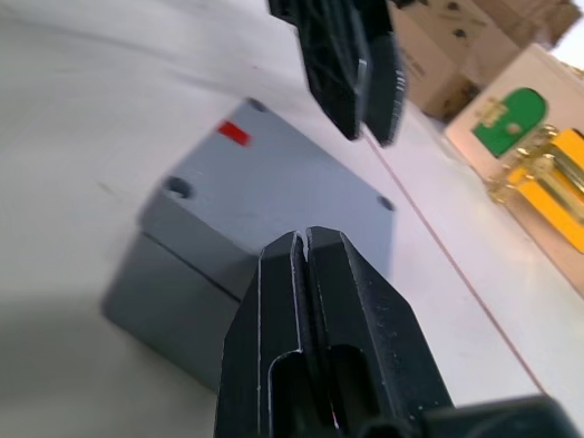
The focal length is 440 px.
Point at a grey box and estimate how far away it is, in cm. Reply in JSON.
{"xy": [258, 183], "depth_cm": 12.2}
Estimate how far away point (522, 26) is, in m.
0.49
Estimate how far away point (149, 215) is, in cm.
10.2
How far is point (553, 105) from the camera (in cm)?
37.9
